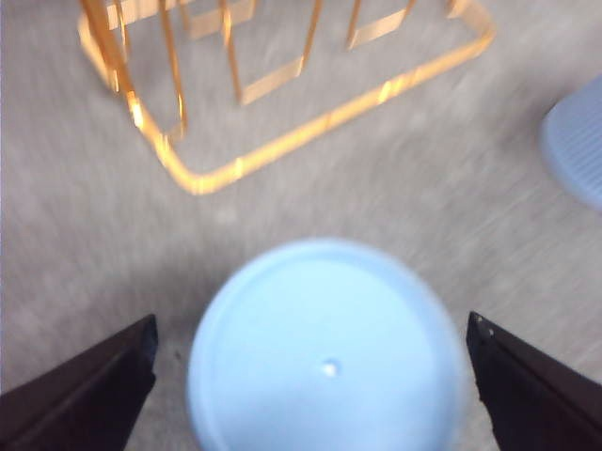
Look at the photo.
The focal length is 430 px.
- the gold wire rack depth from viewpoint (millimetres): 191
